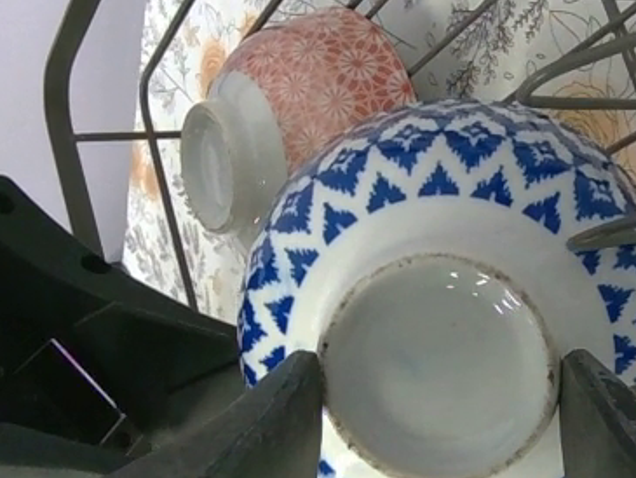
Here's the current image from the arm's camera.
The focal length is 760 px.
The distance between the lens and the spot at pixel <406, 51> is 12.3 inches.
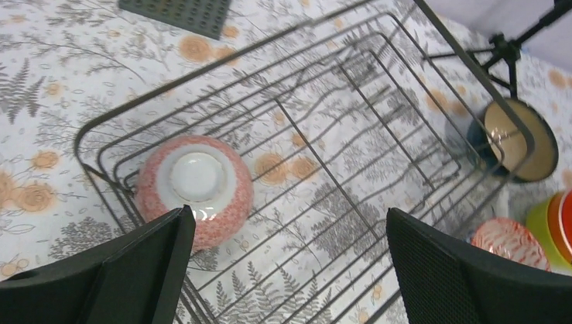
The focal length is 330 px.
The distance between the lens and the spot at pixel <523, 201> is 19.1 inches.
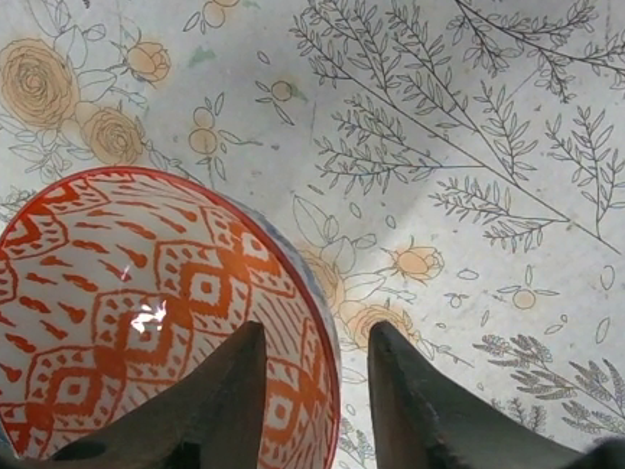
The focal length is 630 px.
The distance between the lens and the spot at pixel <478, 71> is 9.1 inches.
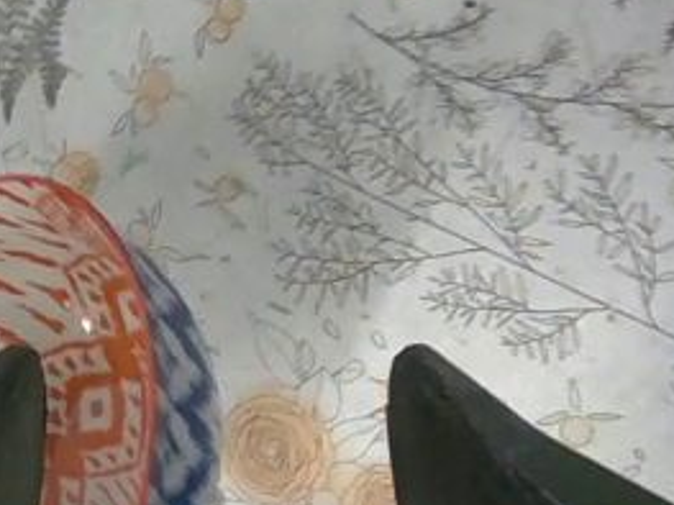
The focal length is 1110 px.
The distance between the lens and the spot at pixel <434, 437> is 4.4 inches.
